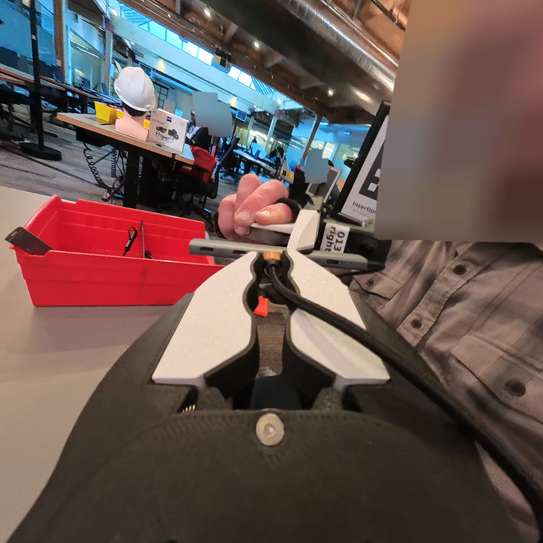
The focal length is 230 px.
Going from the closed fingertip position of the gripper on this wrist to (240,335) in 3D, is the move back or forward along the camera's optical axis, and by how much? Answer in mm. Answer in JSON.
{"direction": "back", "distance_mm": 67}

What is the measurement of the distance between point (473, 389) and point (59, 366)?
46.0 cm

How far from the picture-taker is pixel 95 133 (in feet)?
4.845

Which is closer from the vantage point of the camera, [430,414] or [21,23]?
[430,414]

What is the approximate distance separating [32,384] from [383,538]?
36.4cm

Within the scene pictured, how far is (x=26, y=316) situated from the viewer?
31.4 cm

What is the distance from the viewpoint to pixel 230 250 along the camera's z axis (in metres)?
0.142

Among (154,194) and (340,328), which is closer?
(340,328)

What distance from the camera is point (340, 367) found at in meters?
0.065

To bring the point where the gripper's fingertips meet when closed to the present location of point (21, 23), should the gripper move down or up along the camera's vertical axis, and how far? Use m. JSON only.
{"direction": "up", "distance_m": 4.649}

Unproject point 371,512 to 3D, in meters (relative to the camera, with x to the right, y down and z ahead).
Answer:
(0.017, 0.041, 0.039)

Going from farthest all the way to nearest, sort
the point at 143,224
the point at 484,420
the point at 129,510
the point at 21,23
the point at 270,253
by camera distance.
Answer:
the point at 21,23 > the point at 143,224 > the point at 484,420 > the point at 270,253 > the point at 129,510

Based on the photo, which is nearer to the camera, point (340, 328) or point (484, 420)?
point (340, 328)

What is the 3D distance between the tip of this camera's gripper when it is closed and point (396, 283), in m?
0.275

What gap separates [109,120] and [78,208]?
1.880 meters

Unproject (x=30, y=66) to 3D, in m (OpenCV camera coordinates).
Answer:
(-4.567, -3.882, 4.310)

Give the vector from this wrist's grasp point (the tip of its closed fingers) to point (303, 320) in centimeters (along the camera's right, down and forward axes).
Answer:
(1.1, 2.8, -6.2)

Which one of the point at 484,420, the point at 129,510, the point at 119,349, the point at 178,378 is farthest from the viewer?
the point at 119,349

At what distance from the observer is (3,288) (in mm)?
338

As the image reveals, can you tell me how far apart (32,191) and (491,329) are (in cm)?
301.6

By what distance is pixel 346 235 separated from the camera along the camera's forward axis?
275mm

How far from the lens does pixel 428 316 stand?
0.291m

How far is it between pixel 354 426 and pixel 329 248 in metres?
0.254

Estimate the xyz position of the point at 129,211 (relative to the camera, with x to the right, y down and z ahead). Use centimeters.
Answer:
(-30.2, -12.7, 48.6)

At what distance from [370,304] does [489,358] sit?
0.157 metres

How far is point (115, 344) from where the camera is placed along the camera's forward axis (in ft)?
1.071

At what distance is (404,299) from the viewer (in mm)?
327
